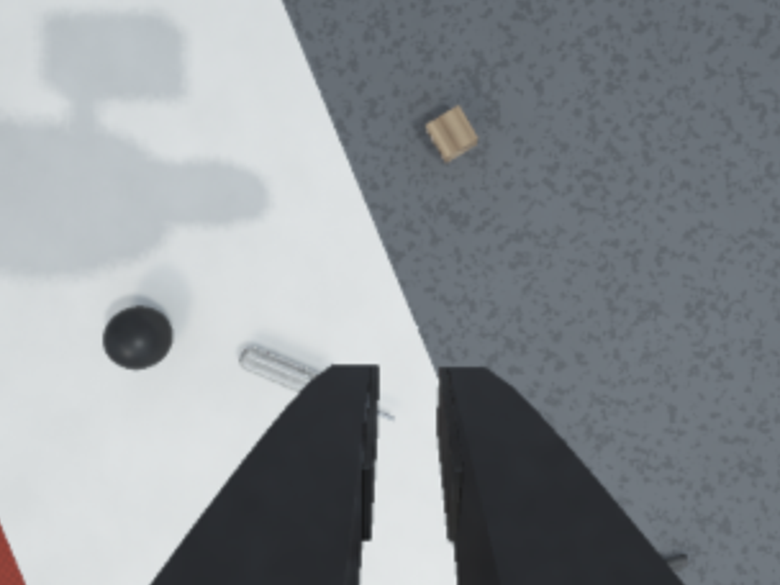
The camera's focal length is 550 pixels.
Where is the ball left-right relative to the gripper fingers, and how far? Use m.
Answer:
Left by 0.156 m
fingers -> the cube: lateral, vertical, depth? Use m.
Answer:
Right by 0.029 m, up by 0.025 m, forward by 0.231 m
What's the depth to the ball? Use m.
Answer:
0.323 m
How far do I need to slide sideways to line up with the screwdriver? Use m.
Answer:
Left by 0.075 m
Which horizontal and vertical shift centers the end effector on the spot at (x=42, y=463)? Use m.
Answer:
Left by 0.245 m, down by 0.192 m
